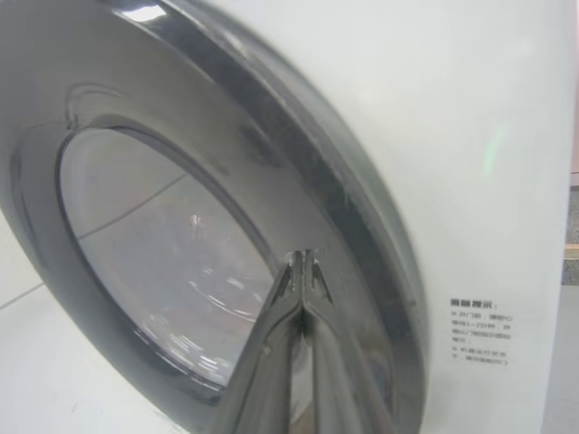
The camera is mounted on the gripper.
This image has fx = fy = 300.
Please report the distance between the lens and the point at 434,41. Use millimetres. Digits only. 105
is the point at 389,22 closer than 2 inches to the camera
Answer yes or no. no
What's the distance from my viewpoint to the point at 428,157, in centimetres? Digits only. 12.4
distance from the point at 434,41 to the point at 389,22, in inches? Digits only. 0.7
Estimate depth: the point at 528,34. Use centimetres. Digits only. 9.2
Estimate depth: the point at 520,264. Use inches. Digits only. 5.0
